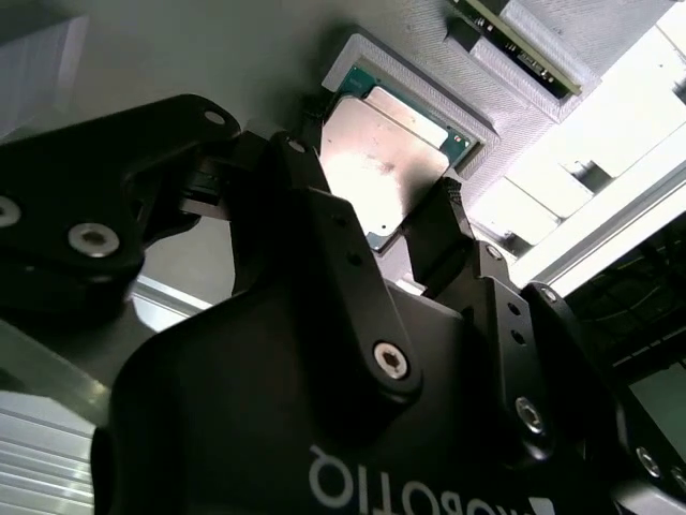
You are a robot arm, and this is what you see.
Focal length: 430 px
the cpu at 391,150 distance from viewpoint (cm) ... 13.8
the grey holder at 416,81 distance from viewpoint (cm) ... 13.0
the point at 578,334 distance from viewpoint (cm) ... 11.2
the point at 412,407 distance from viewpoint (cm) ... 7.3
the point at 459,319 distance from viewpoint (cm) ... 10.2
the point at 421,136 distance from viewpoint (cm) ... 13.8
depth at the point at 300,78 (cm) ... 13.6
